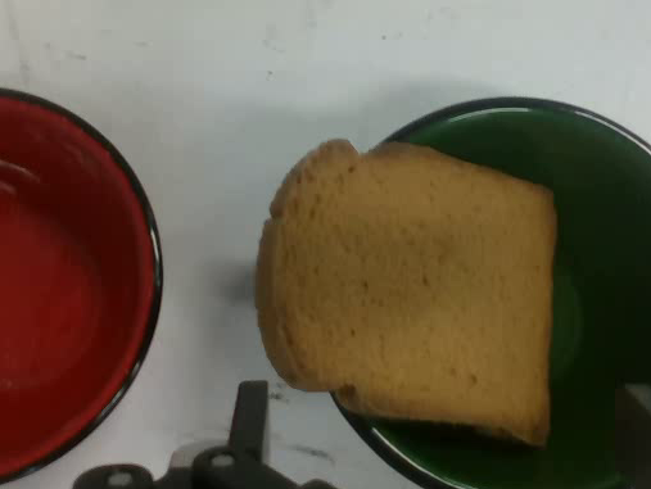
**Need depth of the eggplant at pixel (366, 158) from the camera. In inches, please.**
I don't see any eggplant in this image.

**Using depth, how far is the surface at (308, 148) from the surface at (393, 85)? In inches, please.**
Somewhere around 1.9 inches.

